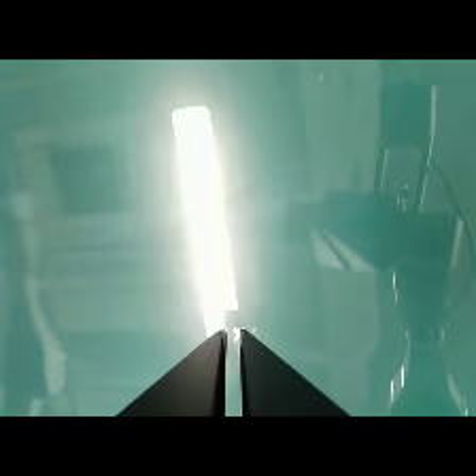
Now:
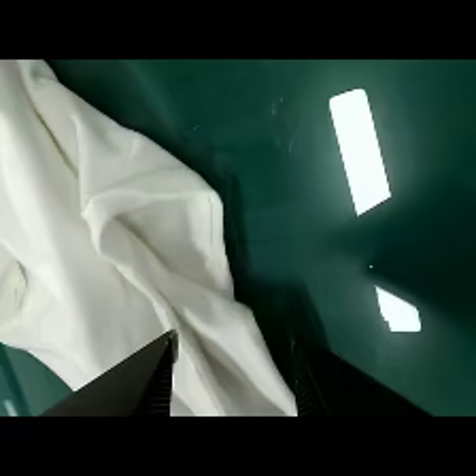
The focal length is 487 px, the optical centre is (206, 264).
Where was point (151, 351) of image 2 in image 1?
on the gripper
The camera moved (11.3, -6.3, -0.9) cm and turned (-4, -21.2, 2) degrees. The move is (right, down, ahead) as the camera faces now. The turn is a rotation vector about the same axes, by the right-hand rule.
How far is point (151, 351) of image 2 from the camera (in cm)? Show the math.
Match in image 1: it moves with the camera, so can't triangulate
Depth by eye ≈ 14.7 cm
